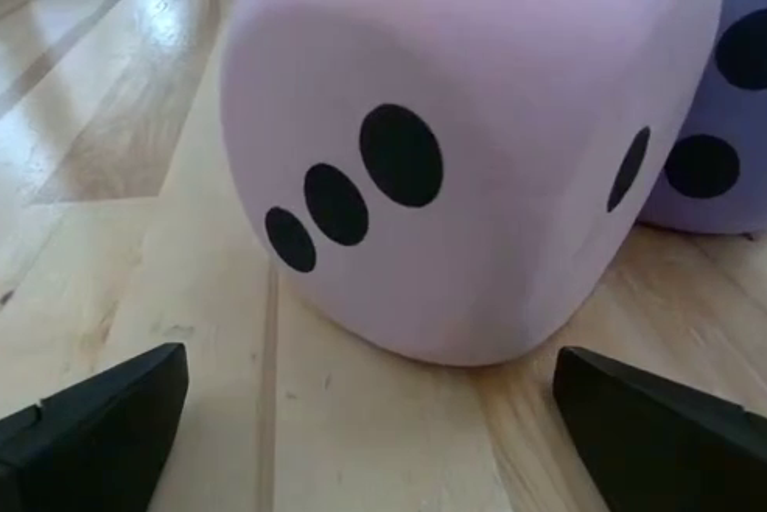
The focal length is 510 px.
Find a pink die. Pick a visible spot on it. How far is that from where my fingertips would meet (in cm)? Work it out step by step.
Where the fingertips would meet: at (376, 364), depth ≈ 10.9 cm
Pink die: at (453, 123), depth ≈ 6.9 cm
Forward = object depth - fingertip depth = 6.9 - 10.9 = -4.0 cm
Right of the fingertips ≈ 0.7 cm
Down from the fingertips ≈ -4.0 cm
Total distance = √(forward² + right² + down²) = √((-4.0)² + 0.7² + (-4.0)²) = 5.7 cm
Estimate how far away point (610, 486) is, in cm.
8.9
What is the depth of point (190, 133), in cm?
21.3
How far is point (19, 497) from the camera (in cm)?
5.8
